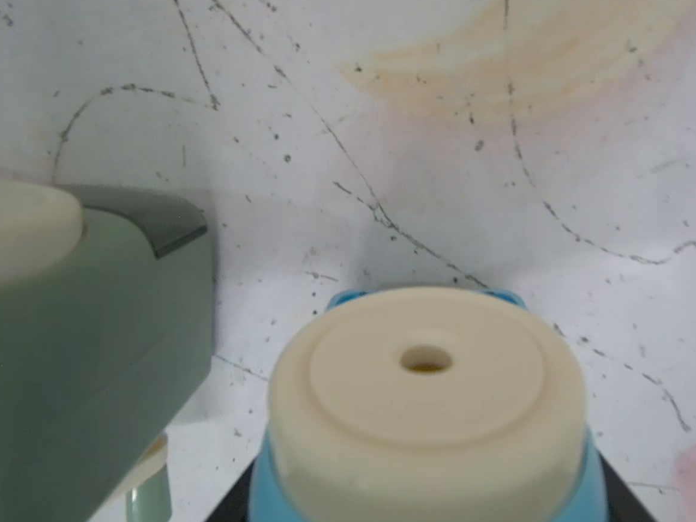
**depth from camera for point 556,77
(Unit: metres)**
0.110 metres

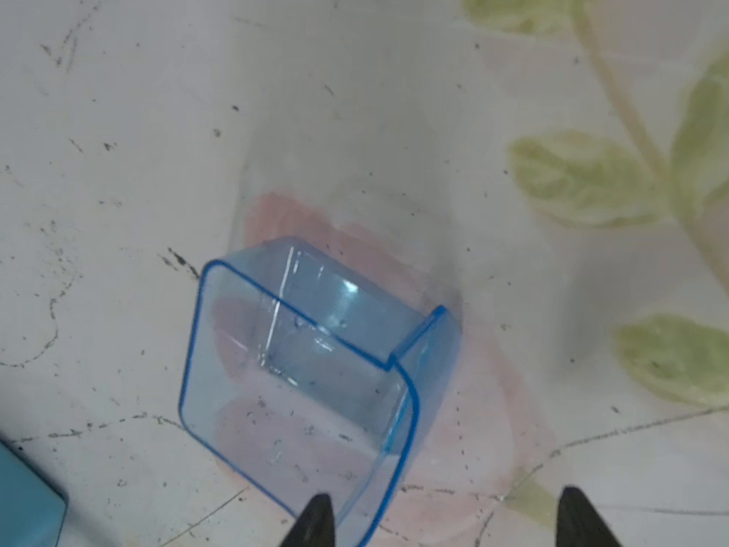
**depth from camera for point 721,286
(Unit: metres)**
0.092 metres

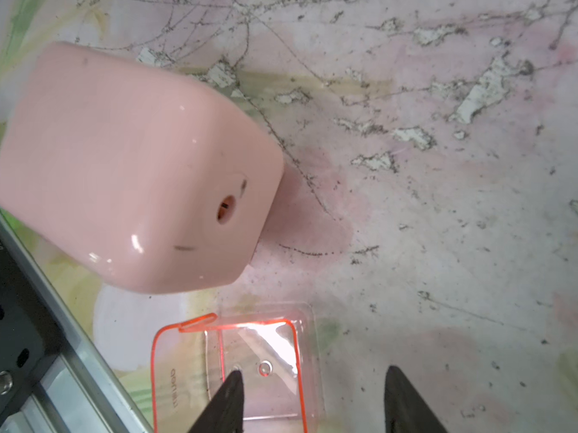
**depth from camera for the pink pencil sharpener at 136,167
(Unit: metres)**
0.070 metres

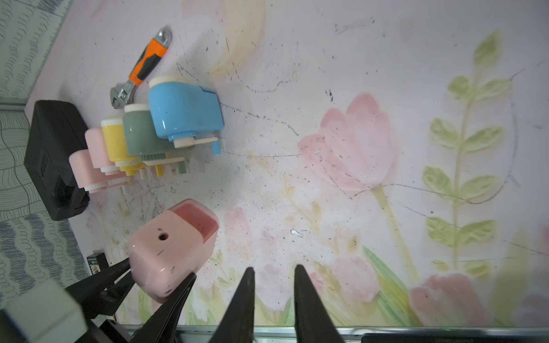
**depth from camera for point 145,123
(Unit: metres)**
0.258 metres

